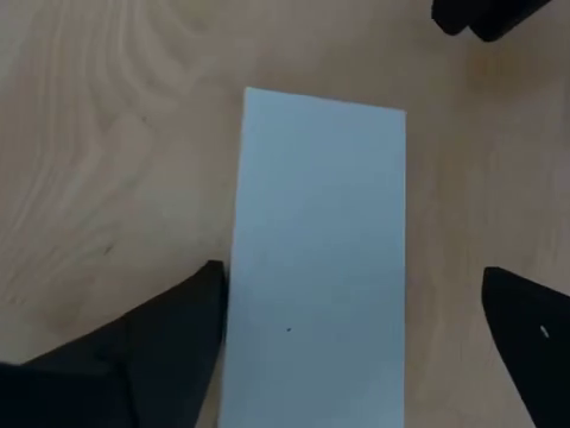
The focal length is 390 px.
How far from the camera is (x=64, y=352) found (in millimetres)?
63

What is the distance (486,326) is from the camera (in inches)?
5.26

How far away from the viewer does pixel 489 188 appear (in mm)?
139

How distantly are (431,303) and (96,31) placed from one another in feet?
0.446

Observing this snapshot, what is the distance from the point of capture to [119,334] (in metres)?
0.068

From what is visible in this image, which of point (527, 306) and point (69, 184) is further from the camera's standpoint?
point (69, 184)

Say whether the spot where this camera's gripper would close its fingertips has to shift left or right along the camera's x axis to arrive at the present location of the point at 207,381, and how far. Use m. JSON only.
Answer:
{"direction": "left", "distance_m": 0.037}

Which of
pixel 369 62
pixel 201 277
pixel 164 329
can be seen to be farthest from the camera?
pixel 369 62

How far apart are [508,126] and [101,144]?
0.143 meters

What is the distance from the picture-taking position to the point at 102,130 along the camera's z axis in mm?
114

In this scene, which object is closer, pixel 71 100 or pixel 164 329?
pixel 164 329

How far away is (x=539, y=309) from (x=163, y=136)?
0.353ft

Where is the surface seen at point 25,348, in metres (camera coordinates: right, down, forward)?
(-0.069, 0.036, 0.107)

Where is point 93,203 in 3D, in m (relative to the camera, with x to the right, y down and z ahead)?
(-0.054, -0.003, 0.113)

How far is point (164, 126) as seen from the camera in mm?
118

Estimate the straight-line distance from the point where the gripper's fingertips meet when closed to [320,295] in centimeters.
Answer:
1.0

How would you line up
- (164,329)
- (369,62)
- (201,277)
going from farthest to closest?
1. (369,62)
2. (201,277)
3. (164,329)

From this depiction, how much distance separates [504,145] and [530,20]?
0.185ft

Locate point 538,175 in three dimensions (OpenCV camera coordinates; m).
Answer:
(0.100, -0.015, 0.144)

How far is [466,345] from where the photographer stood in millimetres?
132

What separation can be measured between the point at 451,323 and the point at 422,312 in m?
0.013

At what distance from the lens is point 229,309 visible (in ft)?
0.332

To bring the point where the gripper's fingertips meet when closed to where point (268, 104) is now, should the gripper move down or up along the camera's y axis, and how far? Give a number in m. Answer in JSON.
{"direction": "up", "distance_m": 0.051}

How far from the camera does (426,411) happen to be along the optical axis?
0.415 feet

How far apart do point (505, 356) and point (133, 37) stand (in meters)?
0.134

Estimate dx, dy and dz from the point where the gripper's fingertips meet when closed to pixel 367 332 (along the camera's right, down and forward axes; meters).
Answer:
(0.005, 0.016, 0.003)
